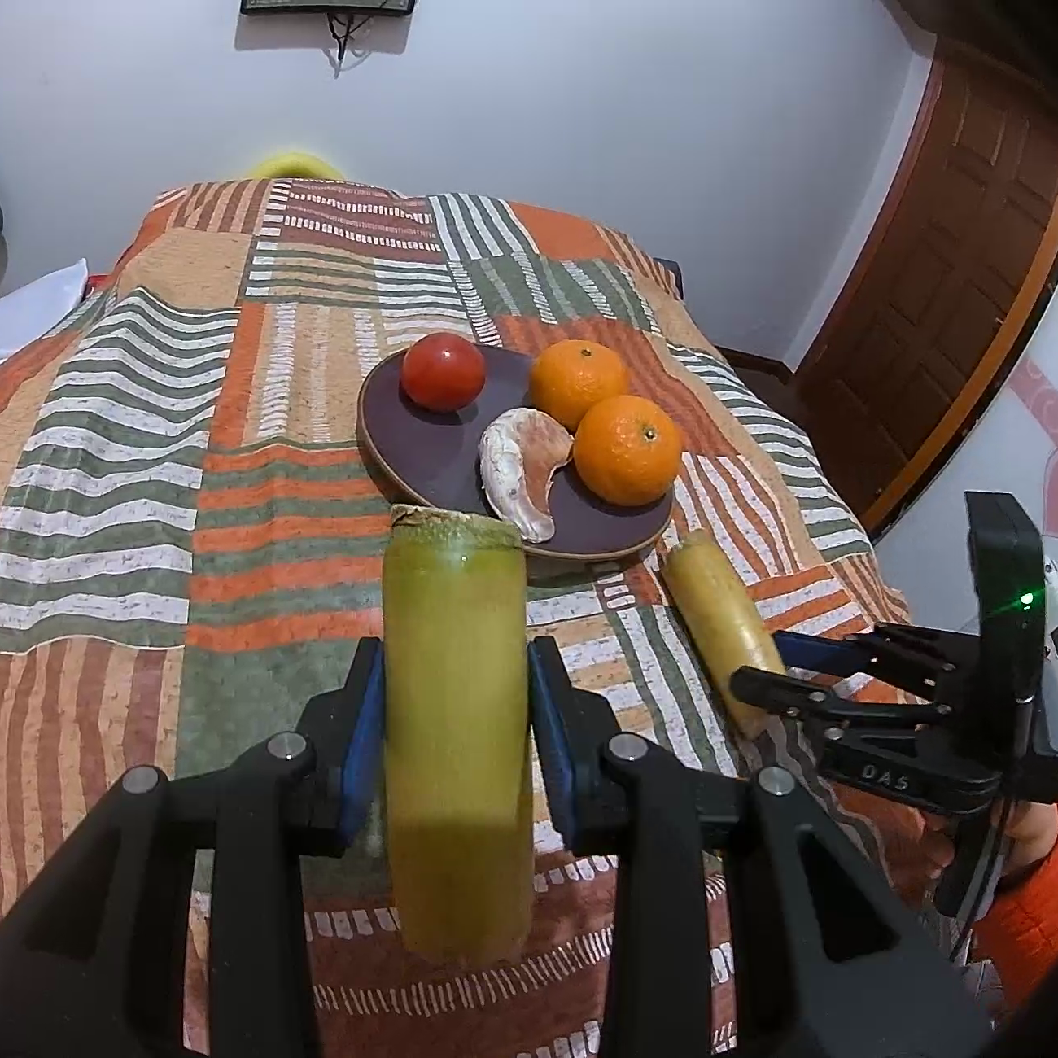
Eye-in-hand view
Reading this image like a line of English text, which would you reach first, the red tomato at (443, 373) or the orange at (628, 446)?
The red tomato.

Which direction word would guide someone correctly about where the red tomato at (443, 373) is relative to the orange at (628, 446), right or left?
Left.

